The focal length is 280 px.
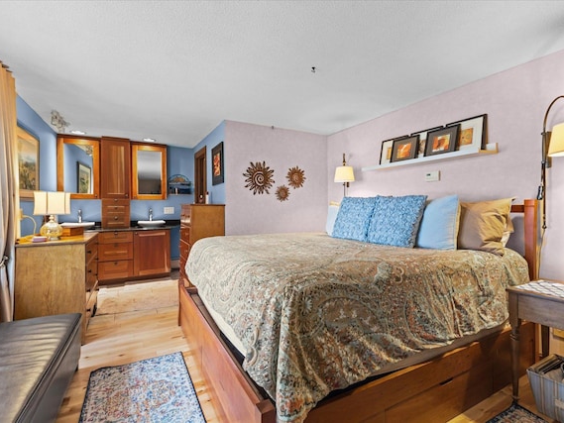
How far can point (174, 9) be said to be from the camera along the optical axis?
1657mm

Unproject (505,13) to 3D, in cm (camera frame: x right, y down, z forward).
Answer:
(135, -120, 170)

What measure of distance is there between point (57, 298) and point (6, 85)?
1.81 m

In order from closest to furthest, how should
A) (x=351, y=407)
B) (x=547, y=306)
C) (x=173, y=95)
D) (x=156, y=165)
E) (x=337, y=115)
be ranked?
(x=351, y=407) → (x=547, y=306) → (x=173, y=95) → (x=337, y=115) → (x=156, y=165)

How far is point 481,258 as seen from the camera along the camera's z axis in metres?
1.86

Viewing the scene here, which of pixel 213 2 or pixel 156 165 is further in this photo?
pixel 156 165

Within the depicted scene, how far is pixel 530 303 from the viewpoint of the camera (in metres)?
1.59

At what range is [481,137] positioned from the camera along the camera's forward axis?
8.34 ft

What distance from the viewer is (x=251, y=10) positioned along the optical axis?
167 cm

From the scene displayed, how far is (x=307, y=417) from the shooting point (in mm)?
1137

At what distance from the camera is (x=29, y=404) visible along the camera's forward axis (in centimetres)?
110

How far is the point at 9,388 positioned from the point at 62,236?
1.91 meters

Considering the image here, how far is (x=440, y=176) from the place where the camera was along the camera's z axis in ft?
9.58

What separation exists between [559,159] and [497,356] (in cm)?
153

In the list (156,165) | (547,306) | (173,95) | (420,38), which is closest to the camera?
(547,306)

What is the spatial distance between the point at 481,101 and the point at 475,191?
0.83 meters

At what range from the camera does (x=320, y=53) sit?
2148mm

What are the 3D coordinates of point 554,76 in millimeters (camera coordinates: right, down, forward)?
(2084, -1030, 2147)

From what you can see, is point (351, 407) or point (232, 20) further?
point (232, 20)

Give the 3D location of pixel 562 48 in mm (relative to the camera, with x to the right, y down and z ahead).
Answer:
(2080, -1212, 2082)

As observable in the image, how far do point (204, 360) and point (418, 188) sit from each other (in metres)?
2.72

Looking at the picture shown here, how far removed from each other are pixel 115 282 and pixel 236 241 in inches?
119

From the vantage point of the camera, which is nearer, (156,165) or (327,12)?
(327,12)
